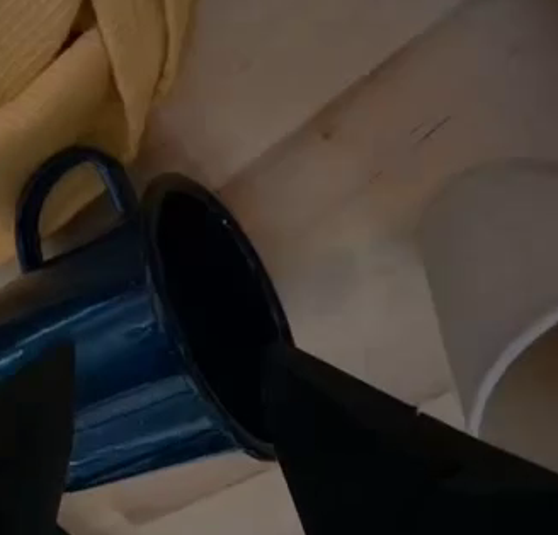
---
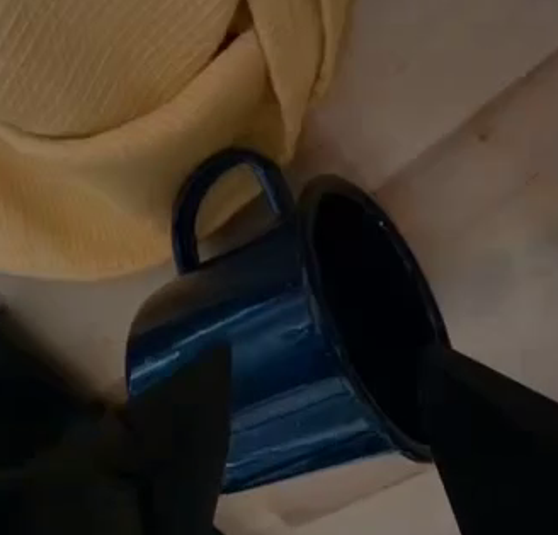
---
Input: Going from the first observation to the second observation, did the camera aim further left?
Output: yes
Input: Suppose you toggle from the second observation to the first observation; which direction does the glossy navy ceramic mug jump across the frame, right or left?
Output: left
